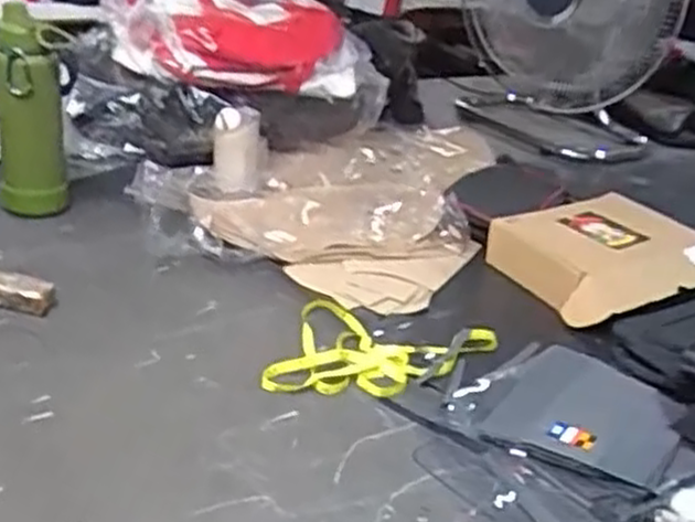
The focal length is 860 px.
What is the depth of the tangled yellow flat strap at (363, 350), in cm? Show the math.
Edge pixels: (260, 385), (497, 341)
Physical size ≈ 28.8 cm
Size in pixels = √((497 - 260)² + (385 - 341)²) = 241 px
Distance = focal length × physical size / size in pixels = 860 × 28.8 / 241 = 102.8 cm
